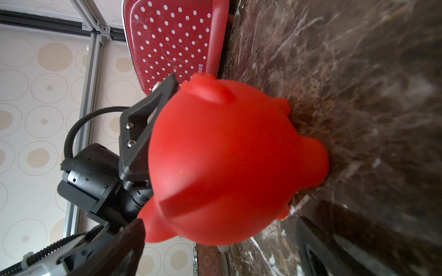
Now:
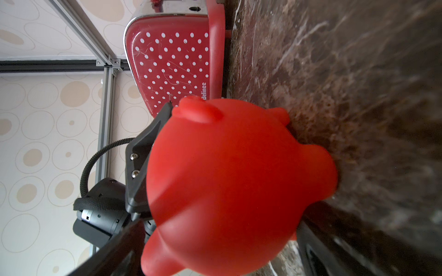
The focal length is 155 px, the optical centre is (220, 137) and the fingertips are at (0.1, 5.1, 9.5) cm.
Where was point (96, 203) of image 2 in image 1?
[86, 166]
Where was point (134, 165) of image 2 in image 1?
[130, 135]
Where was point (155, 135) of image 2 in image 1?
[153, 107]
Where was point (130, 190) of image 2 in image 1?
[125, 158]
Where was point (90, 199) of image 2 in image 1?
[80, 161]
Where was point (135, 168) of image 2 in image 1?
[131, 137]
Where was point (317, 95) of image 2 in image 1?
[307, 79]
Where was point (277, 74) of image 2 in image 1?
[275, 60]
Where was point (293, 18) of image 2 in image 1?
[295, 10]
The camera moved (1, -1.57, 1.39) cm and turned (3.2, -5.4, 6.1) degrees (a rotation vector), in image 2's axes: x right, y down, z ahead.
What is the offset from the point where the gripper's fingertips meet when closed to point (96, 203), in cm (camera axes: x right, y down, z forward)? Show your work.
Match in image 1: (86, 166)
Lens distortion: small, but non-square pixels can throw off triangulation
Depth by eye ≈ 19.1 cm
Right of the camera ≈ -15.4 cm
Down from the camera ≈ 7.7 cm
Offset = (right, down, depth) - fingertips = (-15.4, 7.7, 19.1) - (0.1, 5.1, 9.5) = (-15.5, 2.6, 9.6) cm
Between the fingers? no
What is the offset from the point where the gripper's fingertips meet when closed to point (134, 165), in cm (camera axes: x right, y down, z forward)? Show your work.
Match in image 1: (130, 135)
Lens distortion: small, but non-square pixels can throw off triangulation
Depth by eye ≈ 14.2 cm
Right of the camera ≈ -7.9 cm
Down from the camera ≈ 2.4 cm
Offset = (right, down, depth) - fingertips = (-7.9, 2.4, 14.2) - (0.1, 5.1, 9.5) = (-8.0, -2.7, 4.7) cm
Between the fingers? no
